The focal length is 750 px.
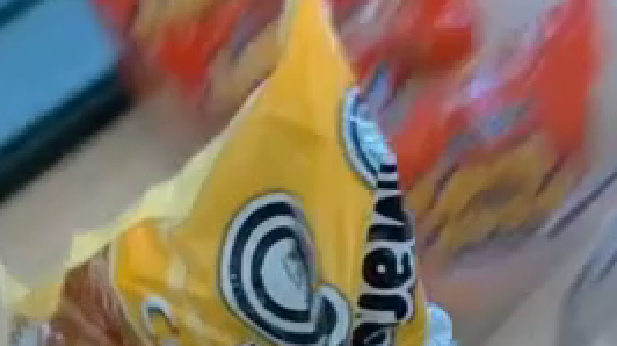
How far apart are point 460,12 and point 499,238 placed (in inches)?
4.03

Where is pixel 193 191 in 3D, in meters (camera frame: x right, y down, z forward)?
(-0.019, 0.003, 0.119)

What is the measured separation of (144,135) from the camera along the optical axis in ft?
1.428

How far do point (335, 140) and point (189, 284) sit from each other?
0.032 m

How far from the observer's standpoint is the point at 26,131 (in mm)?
415

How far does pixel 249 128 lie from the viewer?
0.117m

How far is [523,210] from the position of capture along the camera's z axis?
31.3 centimetres

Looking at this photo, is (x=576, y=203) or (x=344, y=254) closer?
(x=344, y=254)

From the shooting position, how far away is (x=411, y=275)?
112mm

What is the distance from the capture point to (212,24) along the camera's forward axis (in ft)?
1.162

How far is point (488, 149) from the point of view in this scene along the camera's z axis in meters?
0.303

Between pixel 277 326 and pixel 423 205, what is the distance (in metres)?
0.193

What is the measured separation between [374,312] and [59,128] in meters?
0.348

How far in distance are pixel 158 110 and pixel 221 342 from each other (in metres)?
0.289

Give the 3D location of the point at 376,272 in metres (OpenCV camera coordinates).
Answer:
(0.010, 0.015, 0.111)

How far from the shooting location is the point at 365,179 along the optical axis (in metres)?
0.112

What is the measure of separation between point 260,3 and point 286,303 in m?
0.271

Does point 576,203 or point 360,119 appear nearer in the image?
point 360,119

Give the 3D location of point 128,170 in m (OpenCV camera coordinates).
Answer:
(-0.102, -0.001, 0.420)

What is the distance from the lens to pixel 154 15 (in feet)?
1.220
